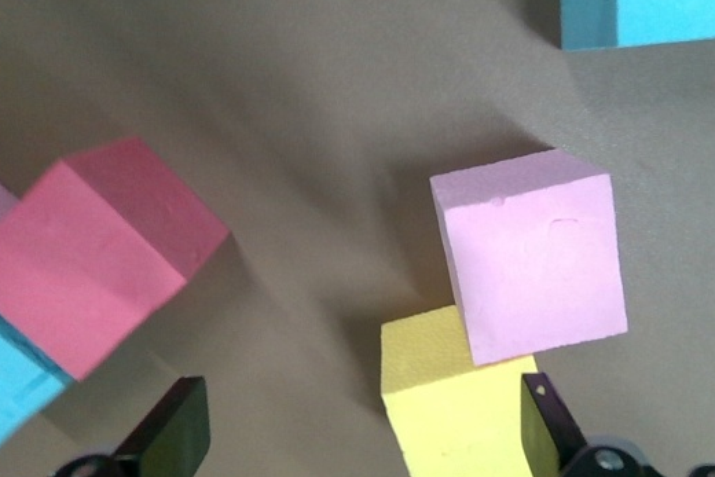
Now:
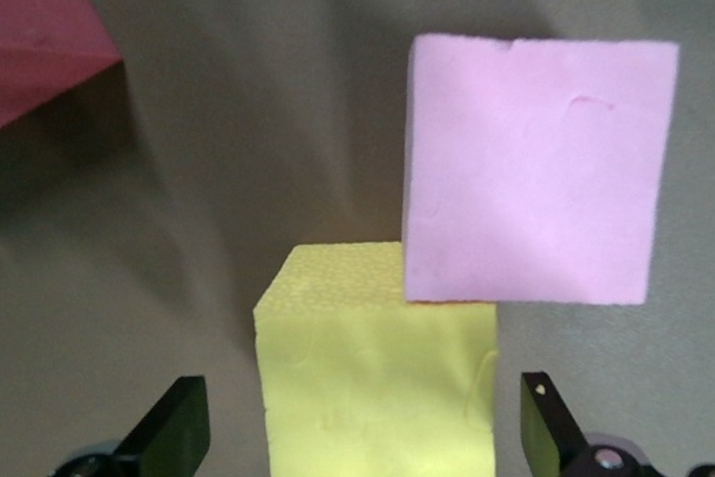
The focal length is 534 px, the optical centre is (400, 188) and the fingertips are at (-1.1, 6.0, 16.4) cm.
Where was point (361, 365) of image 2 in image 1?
[458, 411]
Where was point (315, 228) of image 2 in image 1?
[391, 304]
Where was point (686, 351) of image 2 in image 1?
[666, 348]
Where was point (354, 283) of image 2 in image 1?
[436, 355]
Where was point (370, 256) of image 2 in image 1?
[438, 324]
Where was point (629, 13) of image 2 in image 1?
[578, 108]
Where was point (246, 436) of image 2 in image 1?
[390, 468]
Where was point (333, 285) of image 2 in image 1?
[423, 359]
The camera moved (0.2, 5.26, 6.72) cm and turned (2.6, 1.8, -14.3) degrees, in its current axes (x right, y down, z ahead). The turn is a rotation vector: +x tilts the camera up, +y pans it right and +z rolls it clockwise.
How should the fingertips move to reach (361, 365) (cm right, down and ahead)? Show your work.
In image 1: (458, 411)
Lens distortion: small
With the camera's turn undone = (458, 411) rotated by (-2.6, -1.8, 14.3) degrees = (381, 445)
Parallax in y = 445 - 365 = 80 px
Pixels from centre = 445 - 188 = 257 px
Depth = (focal length × move down - pixels from centre × move ahead) / parallax = (534 × 5.26 - 257 × 6.72) / 80 = (2808.84 - 1727.04) / 80 = 1081.8 / 80 = 13.5 cm
Right of the camera = (x - centre x) × depth / focal length = (361 - 400) × 13.5 / 534 = -1.0 cm
Down from the camera = (y - centre y) × depth / focal length = (365 - 188) × 13.5 / 534 = 4.5 cm
Offset = (right, down, depth) - fingertips = (-1.0, 4.5, 13.5) - (-1.1, 6.0, 16.4) = (0.1, -1.5, -2.9) cm
Would the fingertips close on that exact spot? maybe
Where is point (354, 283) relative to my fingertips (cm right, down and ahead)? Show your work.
In image 1: (436, 355)
Lens distortion: small
With the camera's turn undone = (436, 355) rotated by (-2.6, -1.8, 14.3) degrees = (374, 383)
Parallax in y = 383 - 283 = 100 px
Pixels from centre = 383 - 188 = 195 px
Depth = (focal length × move down - pixels from centre × move ahead) / parallax = (534 × 5.26 - 195 × 6.72) / 100 = (2808.84 - 1310.4) / 100 = 1498.44 / 100 = 15.0 cm
Right of the camera = (x - centre x) × depth / focal length = (354 - 400) × 15.0 / 534 = -1.3 cm
Down from the camera = (y - centre y) × depth / focal length = (283 - 188) × 15.0 / 534 = 2.7 cm
Offset = (right, down, depth) - fingertips = (-1.3, 2.7, 15.0) - (-1.1, 6.0, 16.4) = (-0.2, -3.3, -1.4) cm
Would the fingertips close on that exact spot? no
